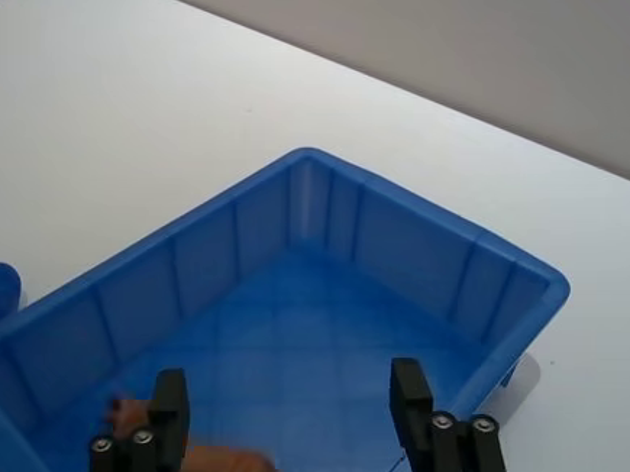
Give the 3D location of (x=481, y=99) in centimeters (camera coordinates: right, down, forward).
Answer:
(15.3, -12.7, 54.0)

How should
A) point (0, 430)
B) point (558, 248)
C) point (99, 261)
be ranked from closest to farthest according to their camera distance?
point (0, 430)
point (99, 261)
point (558, 248)

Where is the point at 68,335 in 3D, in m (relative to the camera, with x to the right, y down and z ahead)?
(-0.120, 0.048, 0.269)

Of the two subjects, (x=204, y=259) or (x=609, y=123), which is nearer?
(x=204, y=259)

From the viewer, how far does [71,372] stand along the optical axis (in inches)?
11.07

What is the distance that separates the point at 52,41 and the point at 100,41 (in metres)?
0.056

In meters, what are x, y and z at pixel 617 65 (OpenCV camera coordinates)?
(0.231, -0.130, 0.453)

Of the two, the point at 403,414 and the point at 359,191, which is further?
the point at 359,191

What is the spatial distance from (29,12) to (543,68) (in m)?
0.597

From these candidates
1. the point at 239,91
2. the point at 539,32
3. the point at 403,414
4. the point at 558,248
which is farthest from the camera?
the point at 239,91

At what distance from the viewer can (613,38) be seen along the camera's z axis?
0.445 m

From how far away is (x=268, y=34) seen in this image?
67.0 centimetres

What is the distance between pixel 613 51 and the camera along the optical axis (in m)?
0.450

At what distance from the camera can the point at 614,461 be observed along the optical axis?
294mm

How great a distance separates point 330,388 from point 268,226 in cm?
10.9

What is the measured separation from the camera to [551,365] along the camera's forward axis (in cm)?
33.6

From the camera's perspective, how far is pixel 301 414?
0.299 metres

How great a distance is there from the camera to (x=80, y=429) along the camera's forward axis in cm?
28.1

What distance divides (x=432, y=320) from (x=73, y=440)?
21.2 centimetres

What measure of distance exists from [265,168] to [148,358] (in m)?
0.130

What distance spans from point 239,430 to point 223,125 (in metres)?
0.305

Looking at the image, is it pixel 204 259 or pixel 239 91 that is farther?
pixel 239 91

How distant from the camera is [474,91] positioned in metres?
0.541
